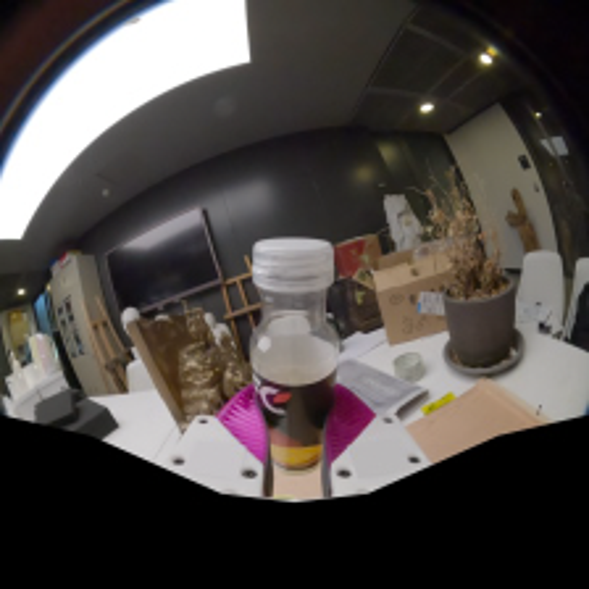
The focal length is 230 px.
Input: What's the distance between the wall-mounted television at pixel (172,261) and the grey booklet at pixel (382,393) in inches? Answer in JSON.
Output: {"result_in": 95}
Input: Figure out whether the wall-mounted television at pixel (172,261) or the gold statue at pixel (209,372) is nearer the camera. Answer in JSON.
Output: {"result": "gold statue"}
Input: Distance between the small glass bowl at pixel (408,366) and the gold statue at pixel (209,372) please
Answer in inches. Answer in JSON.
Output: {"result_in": 22}
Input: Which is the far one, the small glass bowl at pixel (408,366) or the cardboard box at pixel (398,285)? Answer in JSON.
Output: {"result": "cardboard box"}
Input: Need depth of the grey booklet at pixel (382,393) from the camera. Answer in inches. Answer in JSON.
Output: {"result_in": 20}
